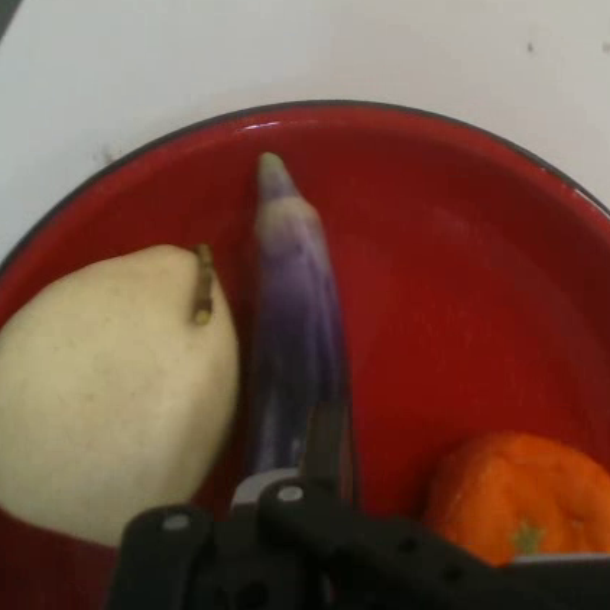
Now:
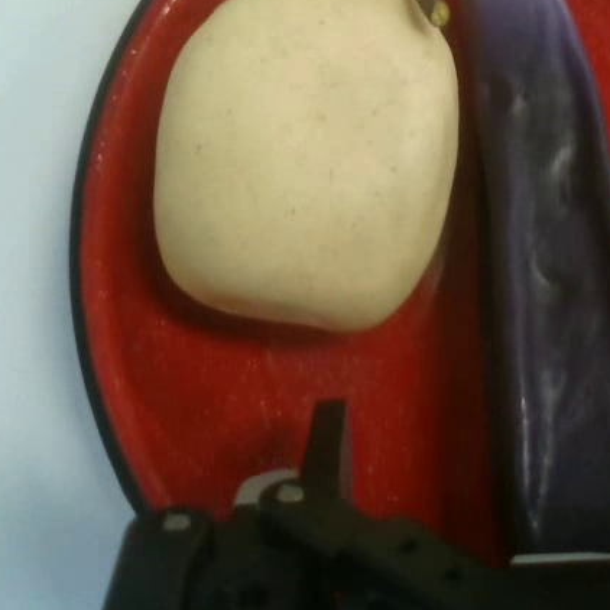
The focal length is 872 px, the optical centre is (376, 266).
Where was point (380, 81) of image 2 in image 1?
[143, 371]
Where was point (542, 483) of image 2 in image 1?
out of view
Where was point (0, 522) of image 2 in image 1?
out of view
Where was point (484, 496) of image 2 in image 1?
out of view
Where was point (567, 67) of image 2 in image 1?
[318, 352]
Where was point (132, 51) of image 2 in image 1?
out of view
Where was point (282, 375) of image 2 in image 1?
[78, 568]
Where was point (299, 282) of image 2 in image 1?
[59, 521]
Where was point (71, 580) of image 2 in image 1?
out of view
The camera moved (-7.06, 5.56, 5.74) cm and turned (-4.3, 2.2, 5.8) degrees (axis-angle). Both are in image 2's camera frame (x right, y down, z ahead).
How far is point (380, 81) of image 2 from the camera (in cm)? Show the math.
Match in image 1: (143, 371)
Lens distortion: small
Without the rotation = (143, 371) rotated by (4.3, -2.2, -5.8) degrees = (117, 331)
Disparity in x = 117 - 380 = -263 px
Pixels from centre = 117 - 376 = -259 px
Depth = (focal length × move right - pixels from centre × move ahead) / disparity = (872 × (-7.06) - (-259) × 5.74) / (-263) = (-6156.32 - (-1486.66)) / (-263) = -4669.66 / (-263) = 17.8 cm
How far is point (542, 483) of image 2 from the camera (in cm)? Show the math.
Match in image 1: out of view, so can't triangulate
Depth ≈ 18.8 cm
